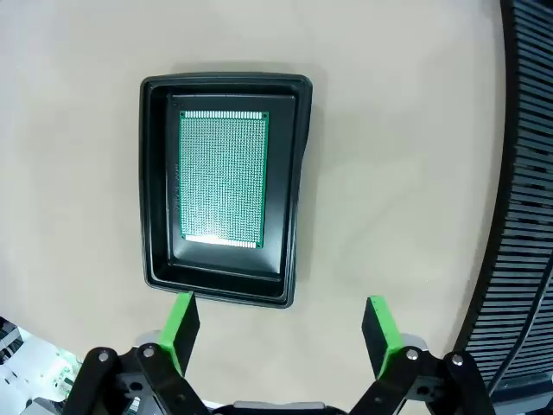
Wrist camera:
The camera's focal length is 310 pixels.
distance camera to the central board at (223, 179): 26 centimetres
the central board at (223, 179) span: 12 centimetres
